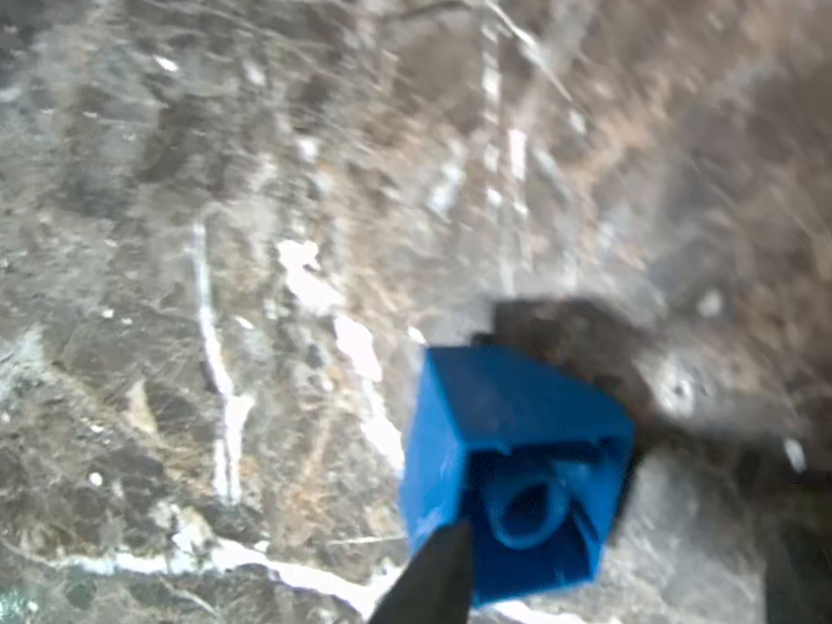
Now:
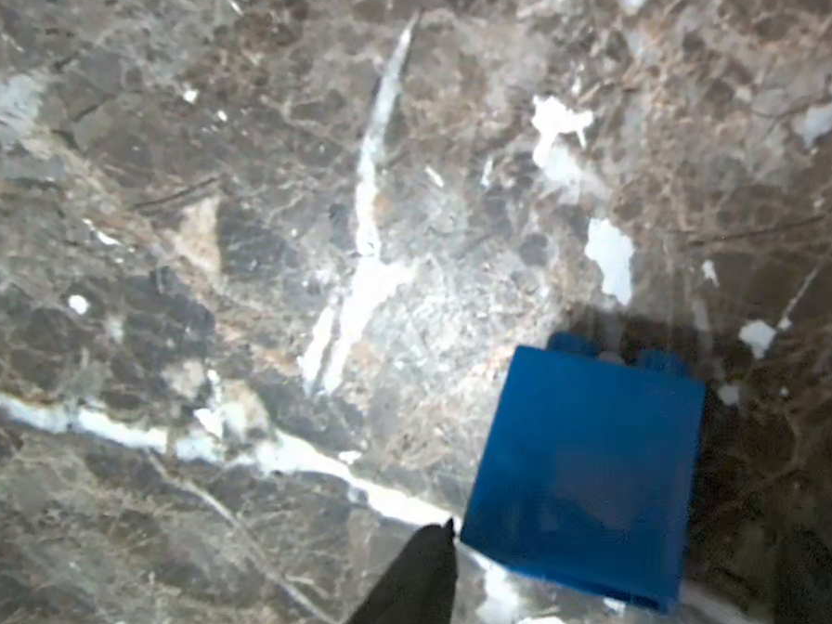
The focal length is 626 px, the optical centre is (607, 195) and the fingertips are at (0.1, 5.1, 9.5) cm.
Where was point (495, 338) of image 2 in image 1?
[312, 431]
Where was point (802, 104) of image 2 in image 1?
[429, 187]
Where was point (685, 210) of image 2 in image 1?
[389, 295]
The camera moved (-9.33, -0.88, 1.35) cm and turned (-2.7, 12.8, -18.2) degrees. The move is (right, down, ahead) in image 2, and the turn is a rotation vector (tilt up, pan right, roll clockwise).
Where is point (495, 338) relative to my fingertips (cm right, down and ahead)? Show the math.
Same point in image 1: (312, 431)
Lens distortion: small
Corrected for the turn = (312, 431) rotated by (2.7, -12.8, 18.2) degrees = (58, 291)
Disparity in x = 58 - 495 = -437 px
Pixels from centre = 58 - 607 = -549 px
Depth = (focal length * move right - pixels from centre * move ahead) / disparity = (626 * (-9.33) - (-549) * 1.35) / (-437) = (-5840.58 - (-741.15)) / (-437) = -5099.43 / (-437) = 11.7 cm
Right of the camera: about -2.1 cm
Down from the camera: about 2.5 cm
From the fingertips = (right, down, depth) - fingertips = (-2.1, 2.5, 11.7) - (0.1, 5.1, 9.5) = (-2.2, -2.6, 2.2) cm
Between the fingers? no
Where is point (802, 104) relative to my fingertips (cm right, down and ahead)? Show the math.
Same point in image 1: (429, 187)
Lens distortion: small
Corrected for the turn = (429, 187) rotated by (2.7, -12.8, 18.2) degrees = (284, 71)
Disparity in x = 284 - 802 = -518 px
Pixels from centre = 284 - 607 = -323 px
Depth = (focal length * move right - pixels from centre * move ahead) / disparity = (626 * (-9.33) - (-323) * 1.35) / (-518) = (-5840.58 - (-436.05)) / (-518) = -5404.53 / (-518) = 10.4 cm
Right of the camera = (x - centre x) * depth / focal length = (802 - 607) * 10.4 / 626 = 3.2 cm
Down from the camera = (y - centre y) * depth / focal length = (104 - 195) * 10.4 / 626 = -1.5 cm
From the fingertips = (right, down, depth) - fingertips = (3.2, -1.5, 10.4) - (0.1, 5.1, 9.5) = (3.1, -6.6, 0.9) cm
Between the fingers? no
